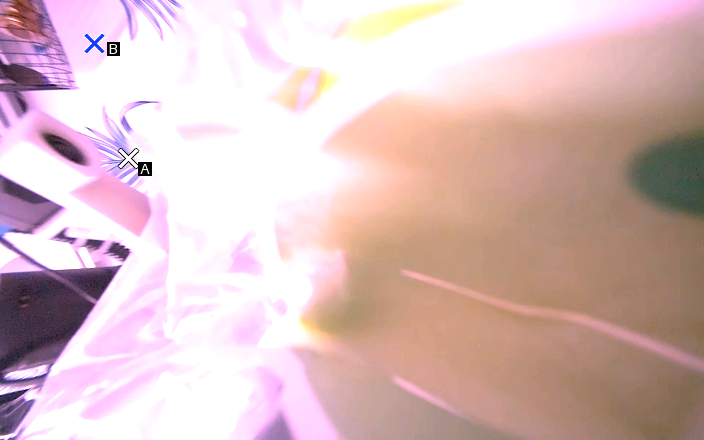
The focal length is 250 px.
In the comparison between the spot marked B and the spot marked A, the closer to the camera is the spot marked B.
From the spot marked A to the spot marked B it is 8.0 inches.
